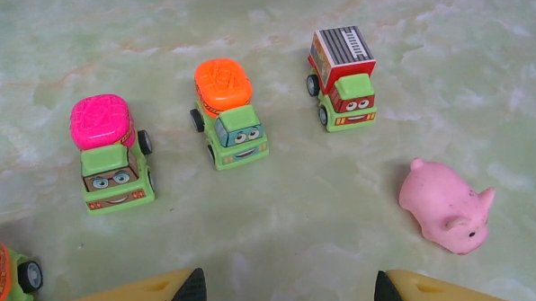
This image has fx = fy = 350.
- Suppose the picture is rotated 180 degrees. Which side of the gripper would the pink-topped truck then be on, right or left?
= right
- From the viewpoint of someone standing in front of the camera but facing away from the lens, on which side, left or right, does the pink-topped truck sit relative to the pink pig toy?
= left
- Would cropping away the right half of the photo leave the pink pig toy in it?
= no
